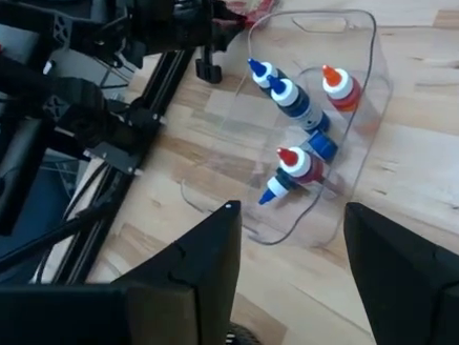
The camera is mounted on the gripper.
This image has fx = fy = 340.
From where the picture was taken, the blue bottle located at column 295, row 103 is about 0.386 metres away.
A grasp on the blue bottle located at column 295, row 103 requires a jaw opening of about 0.031 metres.
